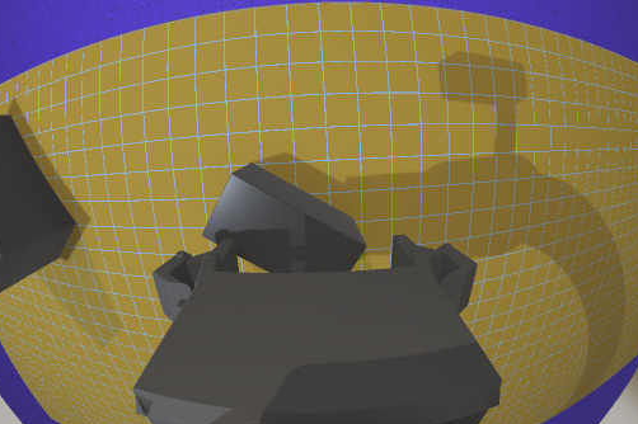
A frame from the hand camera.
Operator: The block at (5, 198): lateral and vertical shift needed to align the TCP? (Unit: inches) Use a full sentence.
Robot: The lateral and vertical move bringing the gripper in line with the block at (5, 198) is 10.2 inches left and 0.9 inches up.
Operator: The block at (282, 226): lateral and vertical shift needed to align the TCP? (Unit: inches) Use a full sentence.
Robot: The lateral and vertical move bringing the gripper in line with the block at (282, 226) is 0.7 inches left and 0.6 inches up.
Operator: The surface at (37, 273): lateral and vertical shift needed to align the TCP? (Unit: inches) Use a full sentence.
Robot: The lateral and vertical move bringing the gripper in line with the surface at (37, 273) is 12.9 inches left and 3.5 inches down.
